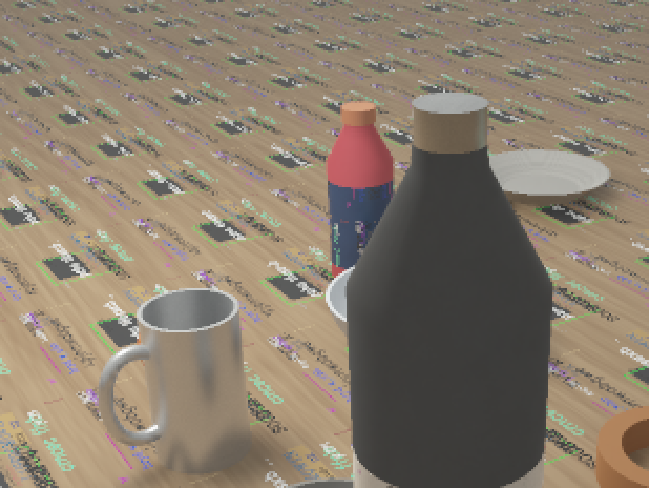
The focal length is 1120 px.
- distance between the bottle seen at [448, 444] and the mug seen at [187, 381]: 31 cm
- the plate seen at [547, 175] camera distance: 127 cm
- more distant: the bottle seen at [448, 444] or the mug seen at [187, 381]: The mug
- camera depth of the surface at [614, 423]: 74 cm
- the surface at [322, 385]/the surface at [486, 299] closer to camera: The surface at [486, 299]
